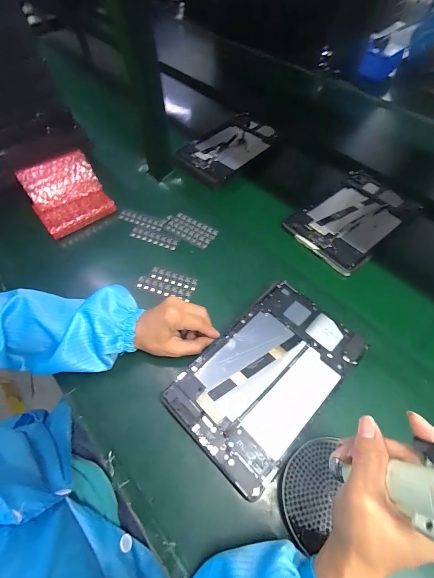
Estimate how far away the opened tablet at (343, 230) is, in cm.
54.3
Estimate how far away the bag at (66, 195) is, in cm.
53.0
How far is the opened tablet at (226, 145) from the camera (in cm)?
65.2
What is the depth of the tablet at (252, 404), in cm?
35.7
